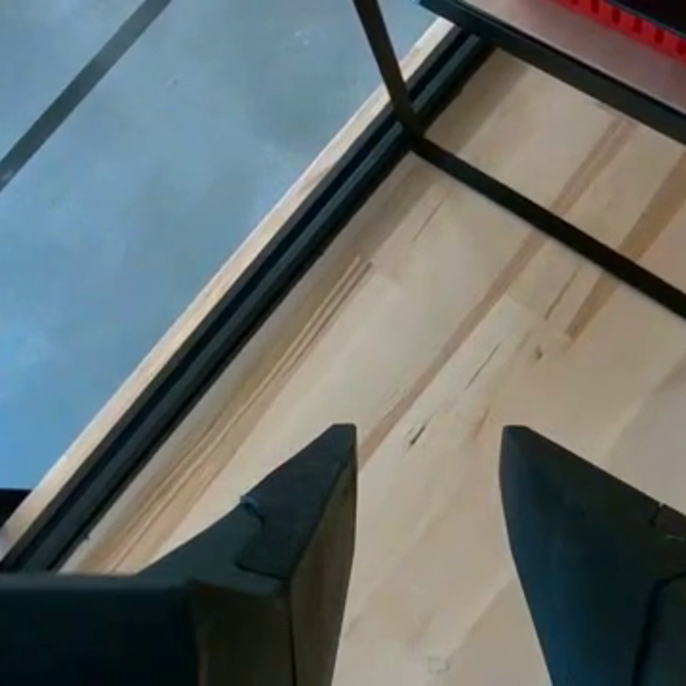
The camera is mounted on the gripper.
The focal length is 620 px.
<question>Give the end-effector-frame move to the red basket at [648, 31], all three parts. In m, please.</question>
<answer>0.063 m to the right, then 0.080 m up, then 0.095 m forward.</answer>
